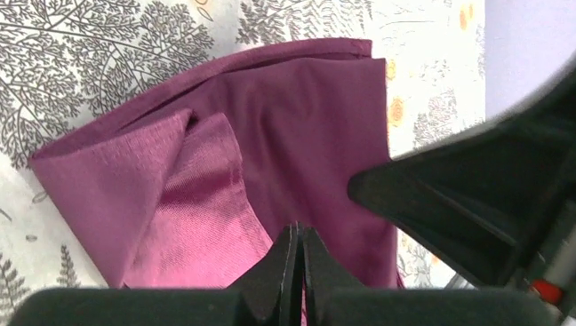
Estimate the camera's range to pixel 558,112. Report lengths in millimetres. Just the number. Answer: 116
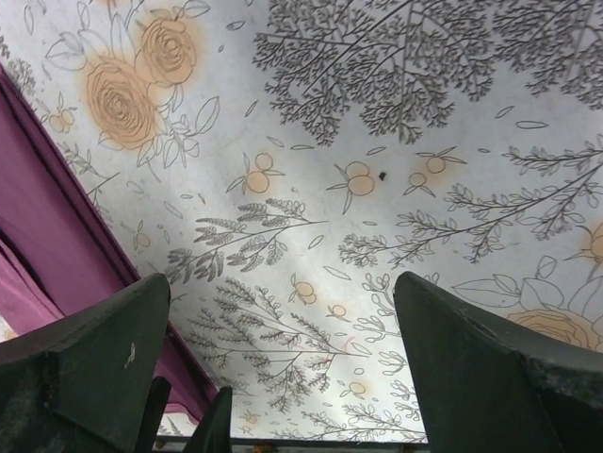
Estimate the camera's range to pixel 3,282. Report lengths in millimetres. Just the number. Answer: 309
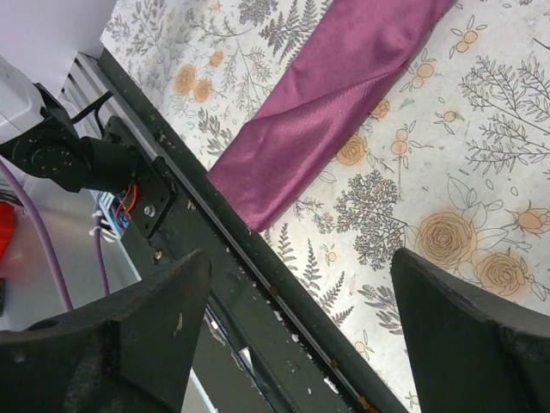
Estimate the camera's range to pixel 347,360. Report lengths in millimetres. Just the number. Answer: 288
